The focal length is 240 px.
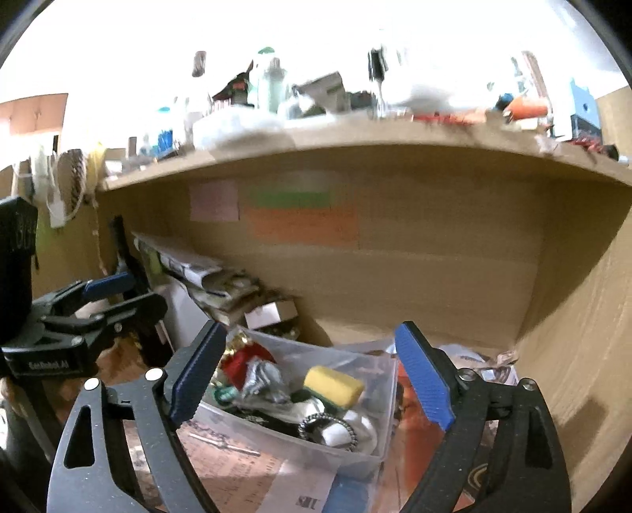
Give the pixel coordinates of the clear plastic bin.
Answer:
(356, 457)

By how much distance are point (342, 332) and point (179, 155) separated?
0.39 meters

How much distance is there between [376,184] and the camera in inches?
13.51

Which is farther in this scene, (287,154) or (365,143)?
(287,154)

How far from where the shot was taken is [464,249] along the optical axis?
31.5cm

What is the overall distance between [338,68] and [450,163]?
22.6cm

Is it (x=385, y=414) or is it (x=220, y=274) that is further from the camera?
(x=220, y=274)

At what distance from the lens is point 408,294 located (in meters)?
0.37

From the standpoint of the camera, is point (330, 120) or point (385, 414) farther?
point (385, 414)

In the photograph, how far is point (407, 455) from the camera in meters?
0.21

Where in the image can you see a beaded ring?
[328,430]

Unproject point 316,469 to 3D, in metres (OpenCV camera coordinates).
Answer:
(0.008, 0.242, 0.208)

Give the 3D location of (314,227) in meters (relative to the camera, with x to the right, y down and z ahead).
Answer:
(0.009, -0.058, 0.407)

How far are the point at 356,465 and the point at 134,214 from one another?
0.60 meters

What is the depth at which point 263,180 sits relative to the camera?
1.364 ft

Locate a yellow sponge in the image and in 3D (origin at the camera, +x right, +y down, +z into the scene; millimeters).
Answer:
(334,387), at (27, 137, 241)

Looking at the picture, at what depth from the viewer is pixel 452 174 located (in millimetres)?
290

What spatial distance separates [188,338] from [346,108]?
417 mm

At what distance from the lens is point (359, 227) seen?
14.79 inches

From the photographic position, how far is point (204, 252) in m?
0.53
